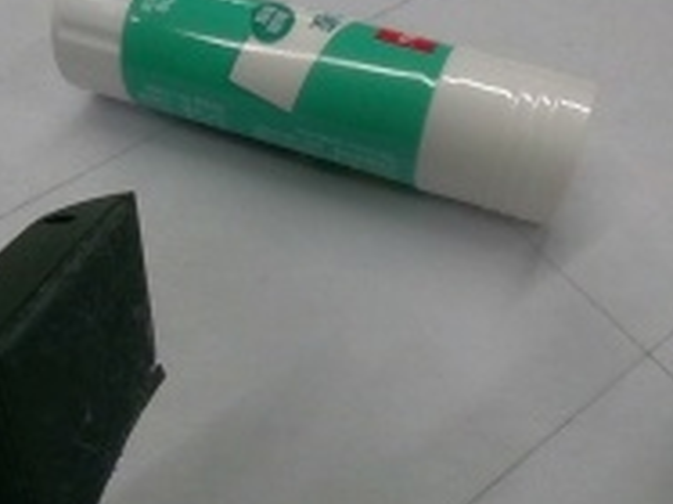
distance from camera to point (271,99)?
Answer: around 13.8 centimeters
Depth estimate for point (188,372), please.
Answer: around 12.9 centimeters
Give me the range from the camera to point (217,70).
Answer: around 14.0 centimeters
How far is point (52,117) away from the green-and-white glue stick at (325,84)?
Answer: around 6.0 centimeters
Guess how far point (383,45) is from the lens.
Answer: around 13.6 centimeters
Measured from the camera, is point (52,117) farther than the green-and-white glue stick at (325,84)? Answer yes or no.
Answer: yes
